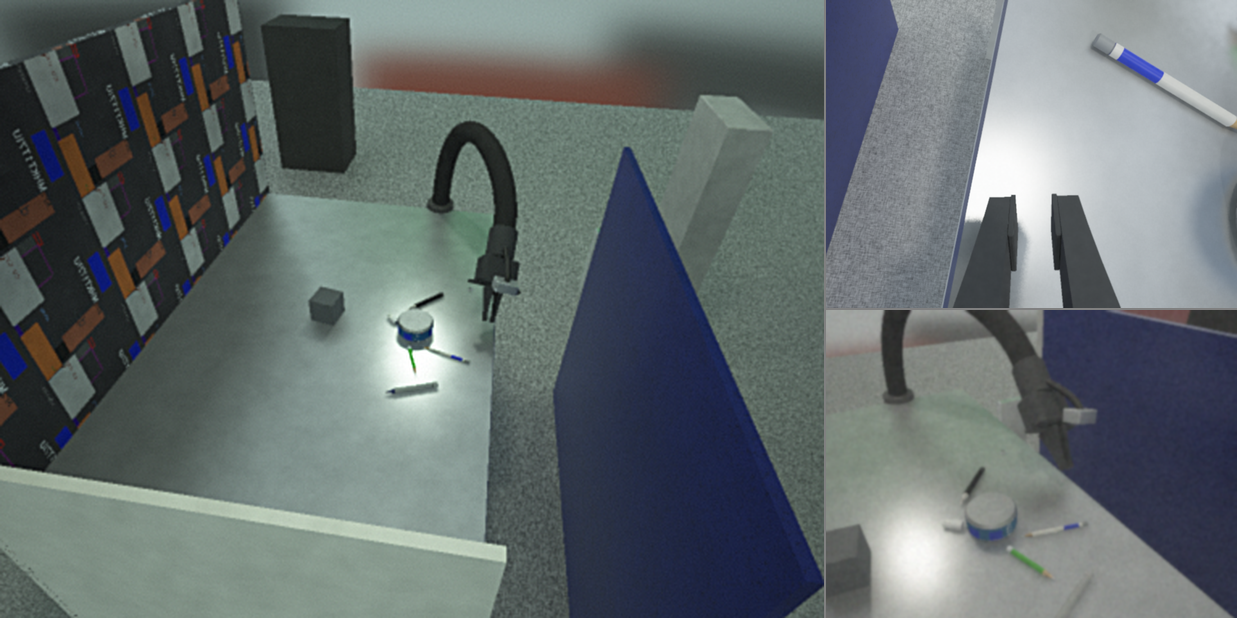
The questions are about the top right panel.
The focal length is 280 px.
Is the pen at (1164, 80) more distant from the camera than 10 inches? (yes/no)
no
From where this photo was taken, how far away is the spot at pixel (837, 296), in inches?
29.6
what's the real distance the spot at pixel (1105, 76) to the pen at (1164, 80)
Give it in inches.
1.4
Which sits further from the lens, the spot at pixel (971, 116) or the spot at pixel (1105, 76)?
spot at pixel (971, 116)
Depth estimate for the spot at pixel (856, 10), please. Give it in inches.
26.0
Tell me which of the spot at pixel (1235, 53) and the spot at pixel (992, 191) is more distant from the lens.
spot at pixel (1235, 53)
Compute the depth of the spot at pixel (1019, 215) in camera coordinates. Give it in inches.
5.0
